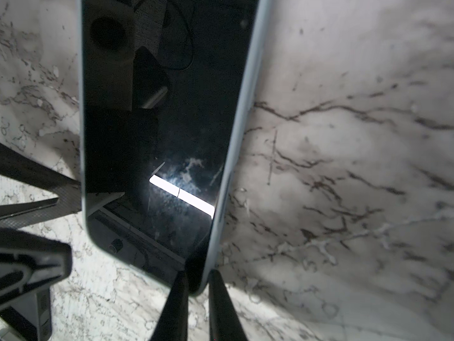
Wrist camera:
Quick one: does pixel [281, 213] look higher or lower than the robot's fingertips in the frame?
Higher.
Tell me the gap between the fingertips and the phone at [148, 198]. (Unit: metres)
0.042 metres.
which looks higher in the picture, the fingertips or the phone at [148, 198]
The phone at [148, 198].
